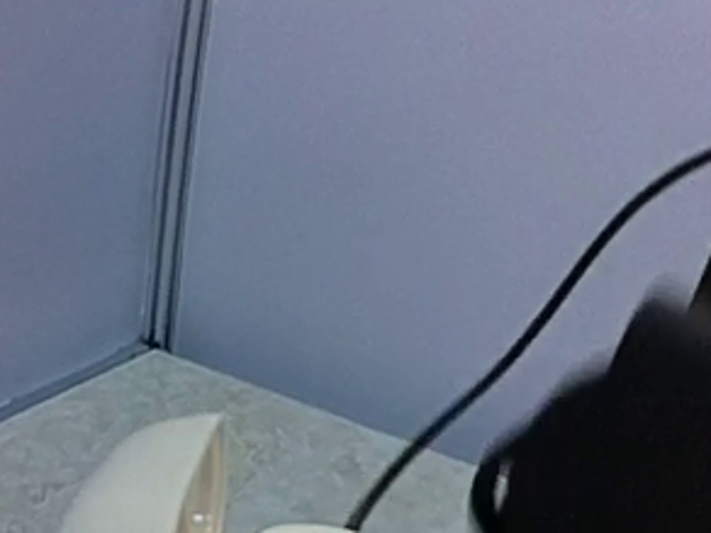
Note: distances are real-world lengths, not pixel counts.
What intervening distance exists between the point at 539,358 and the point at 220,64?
488mm

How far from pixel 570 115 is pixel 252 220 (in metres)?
0.384

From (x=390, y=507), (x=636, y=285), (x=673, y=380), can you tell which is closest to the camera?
(x=673, y=380)

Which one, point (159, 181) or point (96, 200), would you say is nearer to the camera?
point (96, 200)

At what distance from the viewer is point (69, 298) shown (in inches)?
34.10

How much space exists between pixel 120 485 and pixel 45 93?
0.747 meters

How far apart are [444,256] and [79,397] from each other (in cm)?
41.1

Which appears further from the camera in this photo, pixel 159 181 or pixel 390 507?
pixel 159 181

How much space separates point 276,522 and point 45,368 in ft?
1.120

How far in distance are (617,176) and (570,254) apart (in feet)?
0.302

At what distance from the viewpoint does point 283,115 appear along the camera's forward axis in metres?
0.918

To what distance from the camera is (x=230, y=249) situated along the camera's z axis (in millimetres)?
983

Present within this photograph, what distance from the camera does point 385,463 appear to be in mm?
807

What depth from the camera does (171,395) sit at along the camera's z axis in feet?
2.828

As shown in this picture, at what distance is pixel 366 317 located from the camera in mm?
925

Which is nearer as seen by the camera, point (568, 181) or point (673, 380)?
point (673, 380)

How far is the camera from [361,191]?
2.948 ft

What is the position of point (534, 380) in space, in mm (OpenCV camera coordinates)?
(189, 118, 853)

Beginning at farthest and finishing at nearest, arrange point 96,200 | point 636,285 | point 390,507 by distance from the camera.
point 96,200
point 636,285
point 390,507

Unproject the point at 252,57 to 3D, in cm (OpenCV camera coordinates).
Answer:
(-11.5, -23.9, 92.1)

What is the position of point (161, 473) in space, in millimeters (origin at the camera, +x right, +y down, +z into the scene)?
(-21, 23, 88)

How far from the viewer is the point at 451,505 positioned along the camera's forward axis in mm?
753

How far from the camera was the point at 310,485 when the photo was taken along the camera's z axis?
744 mm
